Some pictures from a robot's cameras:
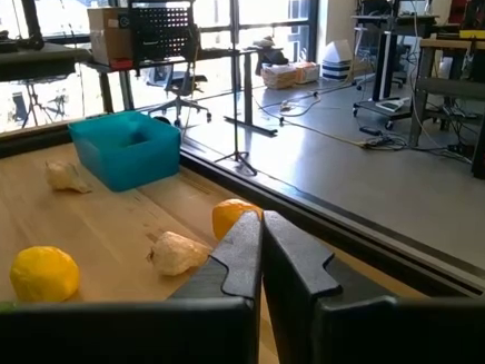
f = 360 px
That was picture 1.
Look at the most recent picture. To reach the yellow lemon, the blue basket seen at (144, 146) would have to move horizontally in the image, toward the left.
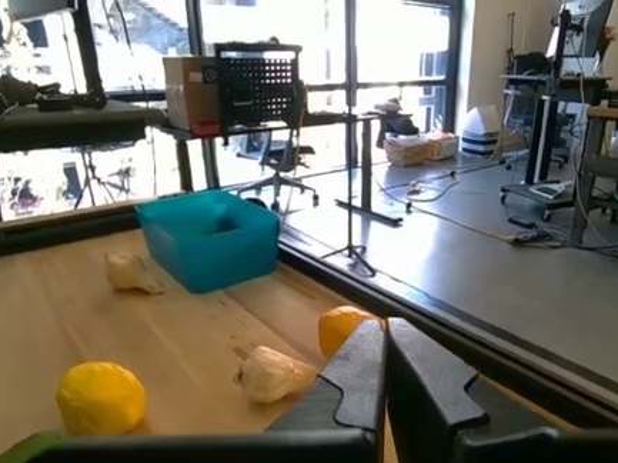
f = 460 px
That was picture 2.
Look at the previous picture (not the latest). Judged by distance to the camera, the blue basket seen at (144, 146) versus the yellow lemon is farther.
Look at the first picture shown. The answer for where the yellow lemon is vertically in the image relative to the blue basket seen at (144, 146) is down.
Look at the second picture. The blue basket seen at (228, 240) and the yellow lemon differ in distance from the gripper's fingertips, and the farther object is the blue basket.
